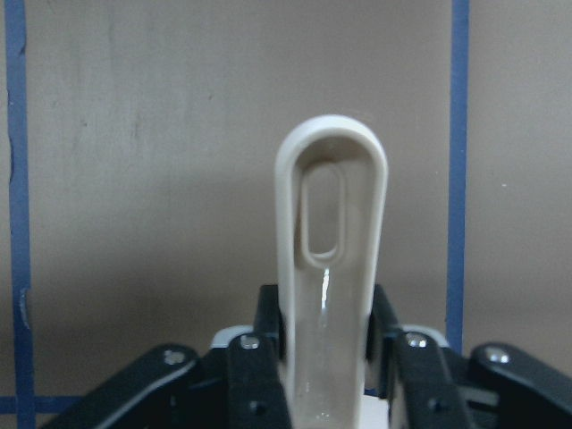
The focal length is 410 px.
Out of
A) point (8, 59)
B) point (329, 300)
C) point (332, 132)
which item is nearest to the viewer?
point (332, 132)

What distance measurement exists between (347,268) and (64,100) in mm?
173

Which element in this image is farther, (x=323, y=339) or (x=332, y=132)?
(x=323, y=339)

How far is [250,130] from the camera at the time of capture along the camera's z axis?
0.724 feet

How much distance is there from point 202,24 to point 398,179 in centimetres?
13.3

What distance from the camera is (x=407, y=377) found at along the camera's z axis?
9.0 centimetres

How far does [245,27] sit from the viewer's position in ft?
0.719

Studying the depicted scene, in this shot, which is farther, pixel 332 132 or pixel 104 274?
pixel 104 274

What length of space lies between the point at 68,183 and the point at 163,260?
6.3 centimetres

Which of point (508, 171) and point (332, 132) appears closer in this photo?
point (332, 132)

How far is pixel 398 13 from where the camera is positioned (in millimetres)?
224

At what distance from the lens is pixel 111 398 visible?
0.086 metres

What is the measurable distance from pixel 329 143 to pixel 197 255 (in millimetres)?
122

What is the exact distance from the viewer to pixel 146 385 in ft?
0.295

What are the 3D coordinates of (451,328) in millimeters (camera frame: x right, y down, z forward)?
(90, 64, 230)

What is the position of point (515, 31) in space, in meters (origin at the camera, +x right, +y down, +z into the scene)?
(0.124, -0.100, 0.227)

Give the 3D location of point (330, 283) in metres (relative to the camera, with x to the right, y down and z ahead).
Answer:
(0.015, 0.026, 0.151)

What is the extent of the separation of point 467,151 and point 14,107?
24.2 centimetres

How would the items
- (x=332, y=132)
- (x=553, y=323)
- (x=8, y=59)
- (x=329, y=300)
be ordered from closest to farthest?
1. (x=332, y=132)
2. (x=329, y=300)
3. (x=8, y=59)
4. (x=553, y=323)

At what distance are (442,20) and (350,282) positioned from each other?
16.4 centimetres

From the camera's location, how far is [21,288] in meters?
0.217

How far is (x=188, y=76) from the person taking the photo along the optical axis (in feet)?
0.715

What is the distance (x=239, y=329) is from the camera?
0.118 m
